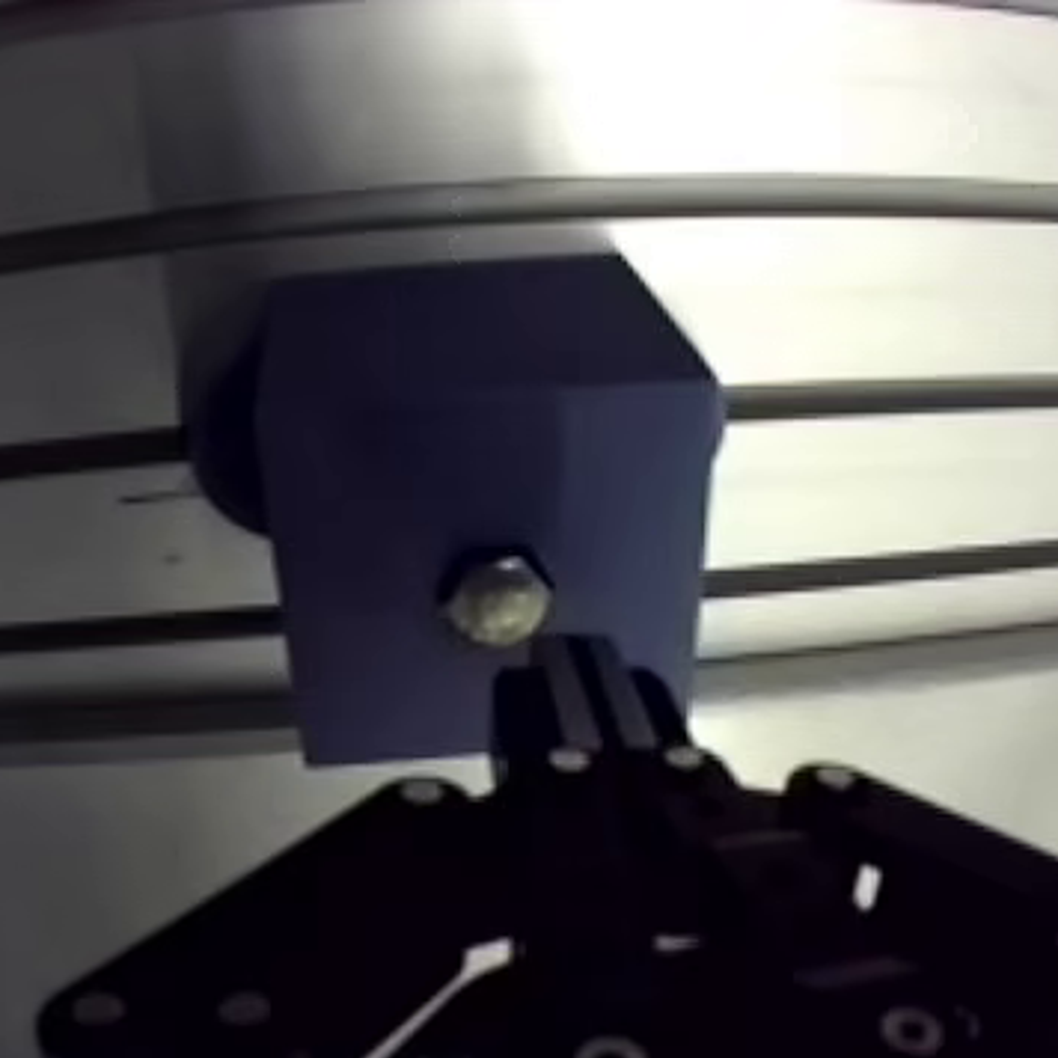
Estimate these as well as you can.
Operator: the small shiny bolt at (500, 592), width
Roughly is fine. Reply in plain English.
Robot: Side to side, the width of the small shiny bolt at (500, 592) is about 2 centimeters.
